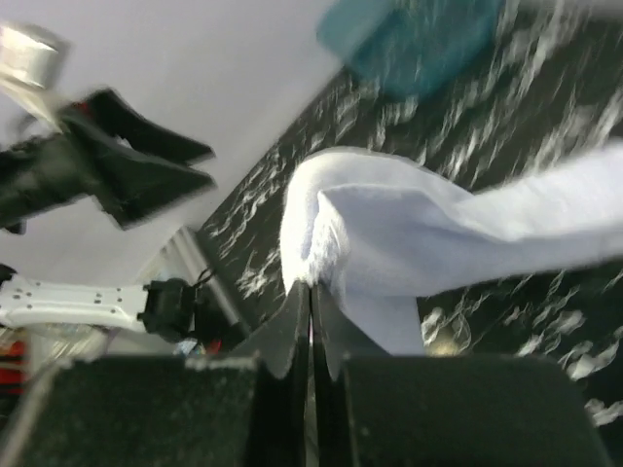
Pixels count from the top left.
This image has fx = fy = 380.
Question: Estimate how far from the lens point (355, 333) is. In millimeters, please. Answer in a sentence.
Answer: The distance between the lens and point (355, 333) is 91 millimeters.

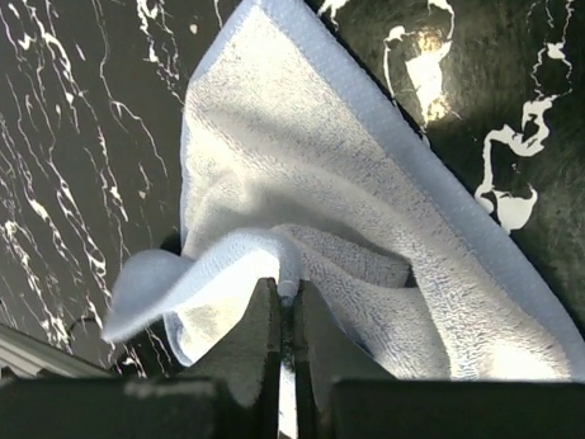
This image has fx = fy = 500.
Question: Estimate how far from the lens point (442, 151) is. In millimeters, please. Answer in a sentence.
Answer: The distance between the lens and point (442, 151) is 199 millimeters.

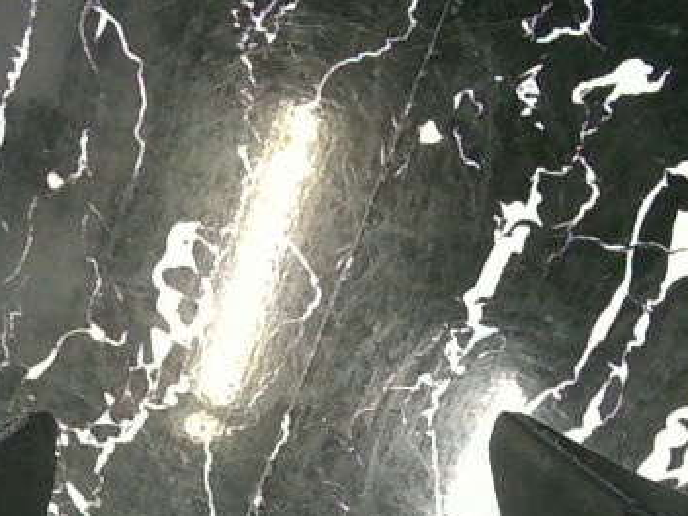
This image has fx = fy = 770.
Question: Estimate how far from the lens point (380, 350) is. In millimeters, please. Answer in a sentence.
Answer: The distance between the lens and point (380, 350) is 249 millimeters.

